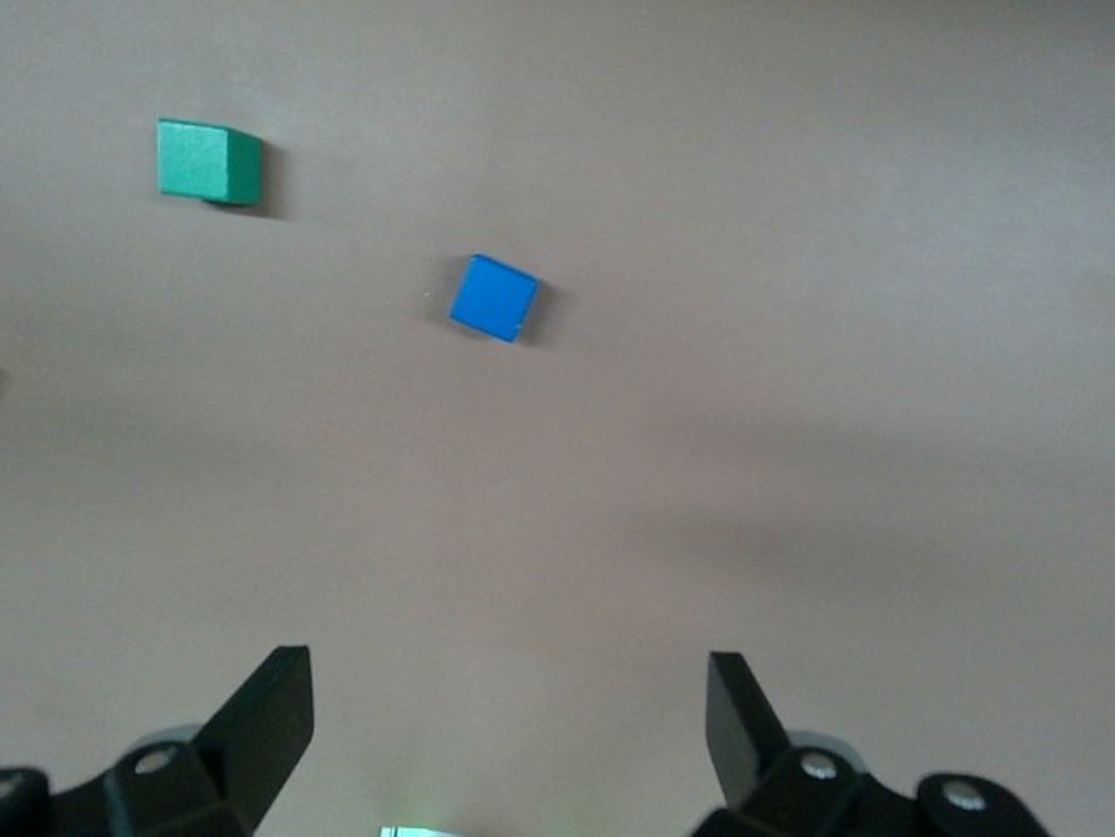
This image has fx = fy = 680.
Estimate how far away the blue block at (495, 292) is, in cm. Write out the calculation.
Actual size ≈ 5.2 cm
Edges: (480, 331), (507, 265)
Size in the image = sqrt((507 - 480)^2 + (331 - 265)^2) = 71 px
Distance = focal length * actual size / size in the image = 680 * 5.2 / 71 = 49.8 cm
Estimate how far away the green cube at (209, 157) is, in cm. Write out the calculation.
Actual size ≈ 5.0 cm
Edges: (204, 200), (214, 126)
Size in the image = sqrt((214 - 204)^2 + (200 - 126)^2) = 75 px
Distance = focal length * actual size / size in the image = 680 * 5.0 / 75 = 45.3 cm
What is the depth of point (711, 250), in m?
0.525
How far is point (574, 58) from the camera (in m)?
0.492
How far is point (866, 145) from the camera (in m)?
0.504
